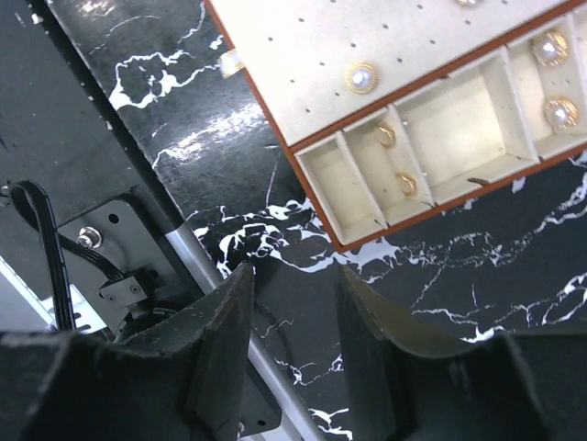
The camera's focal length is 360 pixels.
Work out which of pixel <112, 246> and pixel <555, 169> is closer to the camera. -> Pixel <555, 169>
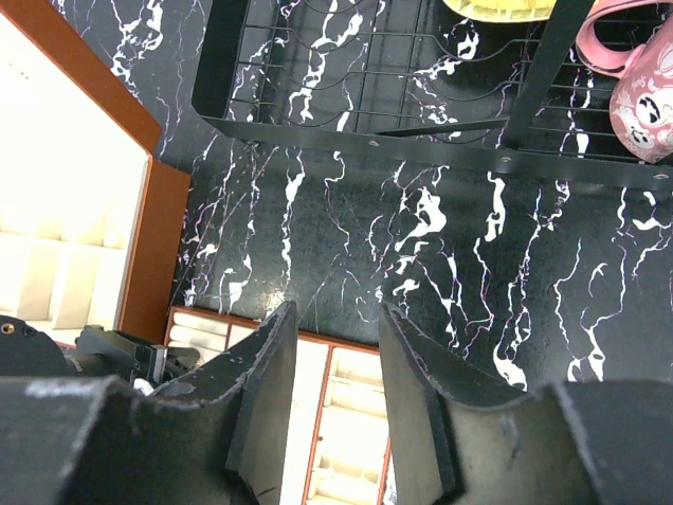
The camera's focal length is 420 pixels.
Work out which of pixel <613, 330> and pixel <157, 149> is closer to the camera. -> Pixel <613, 330>
